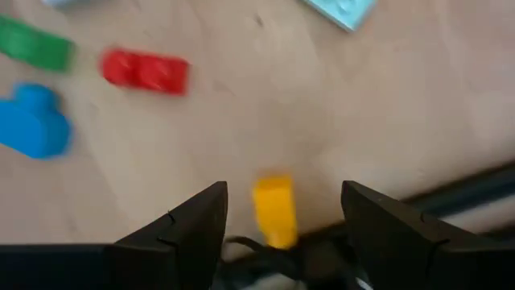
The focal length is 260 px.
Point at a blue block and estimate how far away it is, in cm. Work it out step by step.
Position in the image: (35, 126)
Endpoints: (35, 84), (35, 158)
Span in the image = 158 - 84 = 74 px
Physical span: about 6.8 cm
Depth = focal length * physical span / span in the image = 260 * 6.8 / 74 = 23.9 cm
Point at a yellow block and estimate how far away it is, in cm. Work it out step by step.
Position in the image: (274, 205)
Endpoints: (271, 176), (278, 248)
Span in the image = sqrt((278 - 271)^2 + (248 - 176)^2) = 72 px
Physical span: about 6.2 cm
Depth = focal length * physical span / span in the image = 260 * 6.2 / 72 = 22.4 cm
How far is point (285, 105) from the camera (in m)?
0.230
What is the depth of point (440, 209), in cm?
21.2
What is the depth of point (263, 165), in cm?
24.0
